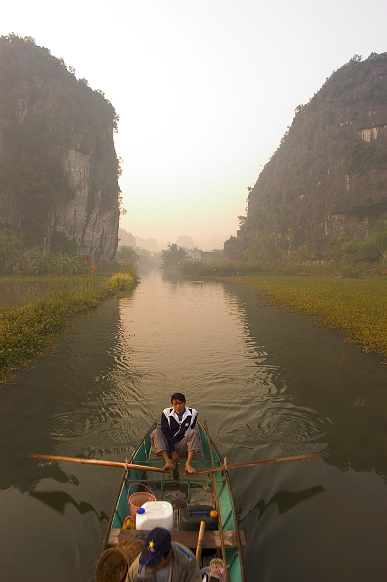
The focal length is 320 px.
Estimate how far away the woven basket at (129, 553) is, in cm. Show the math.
Opposite edges: (123, 554), (143, 540)
True size ≈ 21.6 cm
Apparent size = √((143 − 123)² + (554 − 540)²) = 24 px
Depth = focal length × true size / apparent size = 320 × 21.6 / 24 = 288.0 cm
